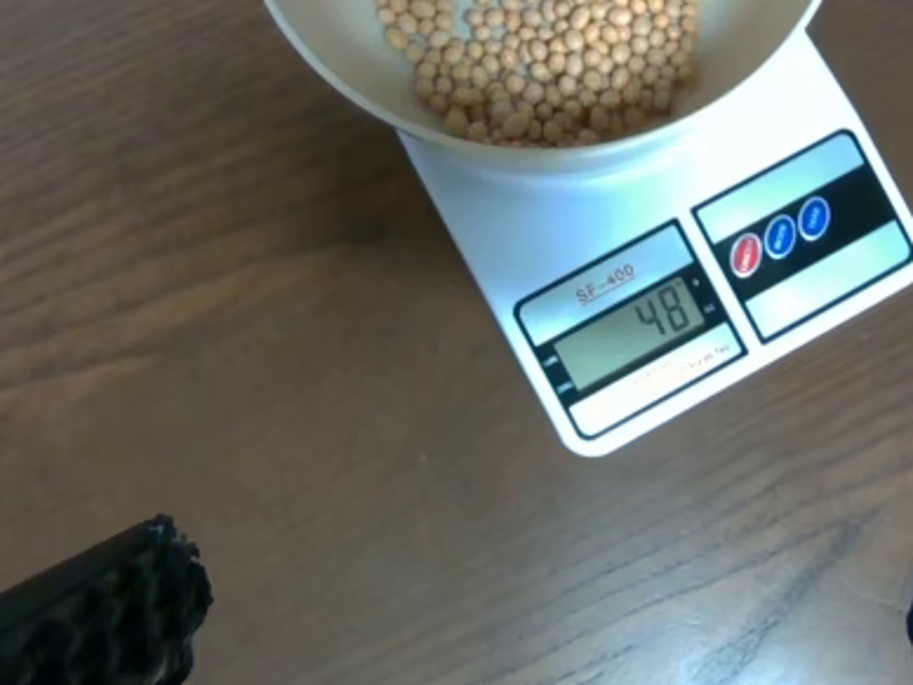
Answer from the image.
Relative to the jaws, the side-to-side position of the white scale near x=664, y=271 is 1.4 in to the right.
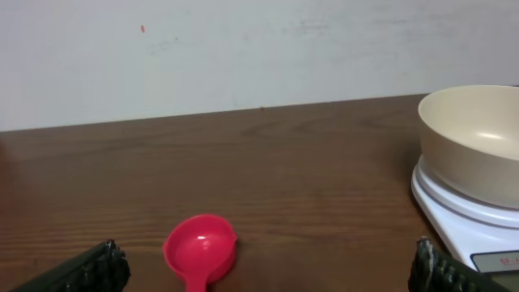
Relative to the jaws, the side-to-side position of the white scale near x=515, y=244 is 8.2 in to the right.
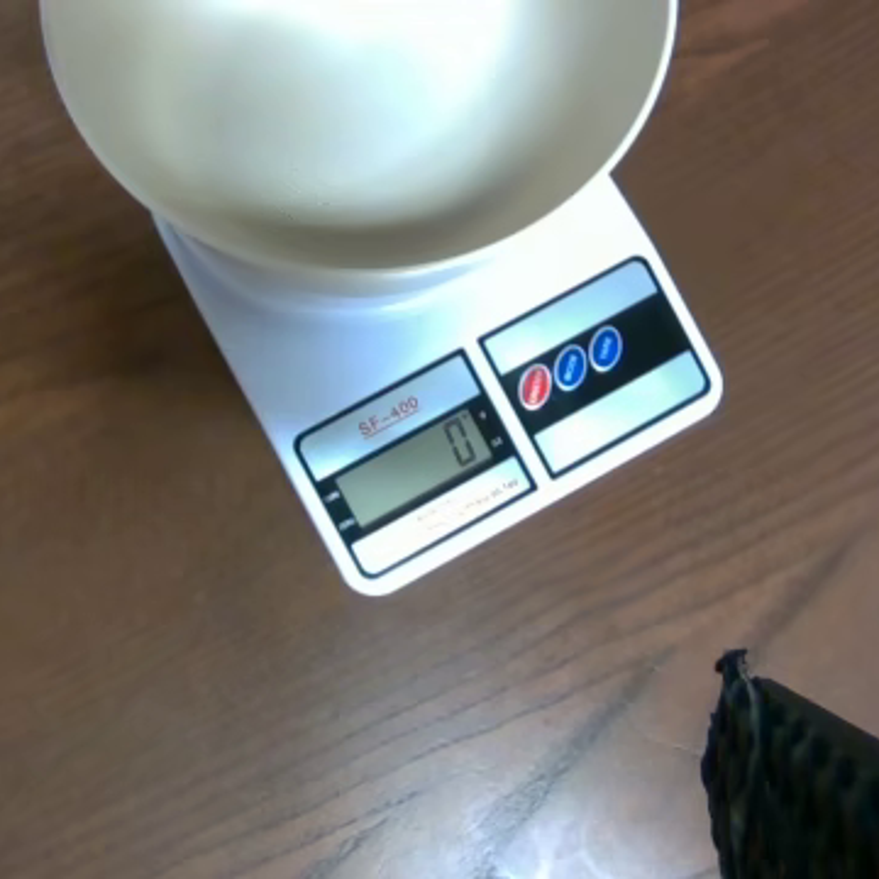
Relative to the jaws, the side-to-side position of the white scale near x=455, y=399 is 1.5 in to the right.
